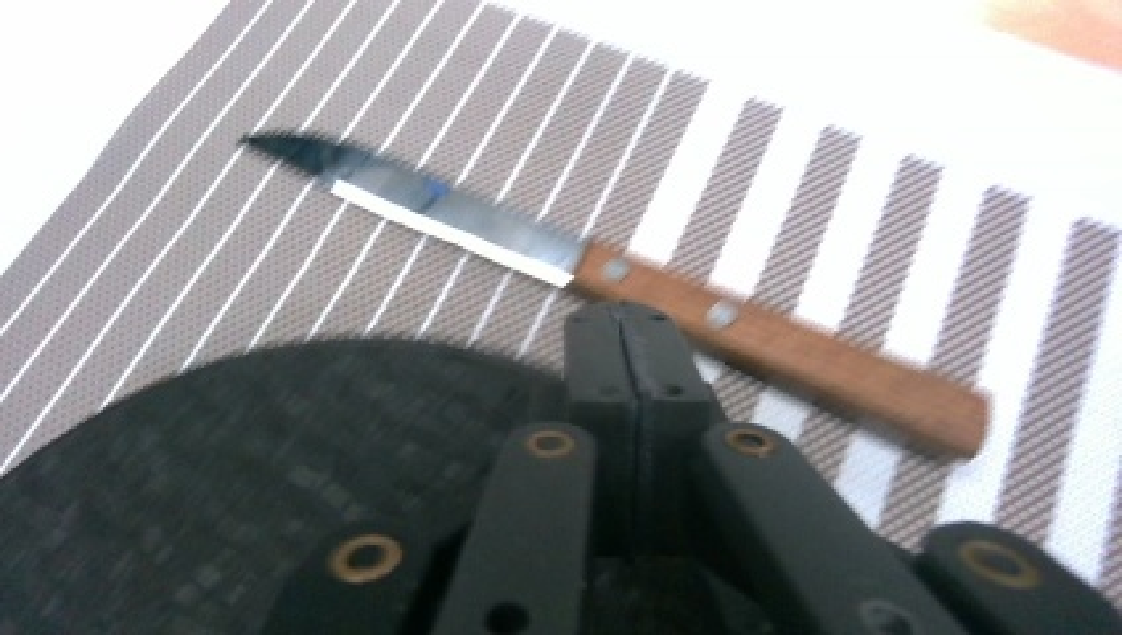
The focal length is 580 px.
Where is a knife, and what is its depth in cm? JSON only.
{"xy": [858, 382], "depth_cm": 12.7}
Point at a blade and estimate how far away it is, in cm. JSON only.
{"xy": [369, 178], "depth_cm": 16.1}
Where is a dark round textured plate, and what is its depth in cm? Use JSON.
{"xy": [173, 506], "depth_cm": 12.0}
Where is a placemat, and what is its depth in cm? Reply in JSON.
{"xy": [197, 260], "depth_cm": 15.6}
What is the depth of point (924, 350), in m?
0.141
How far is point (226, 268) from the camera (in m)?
0.155
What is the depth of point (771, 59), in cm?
16.9
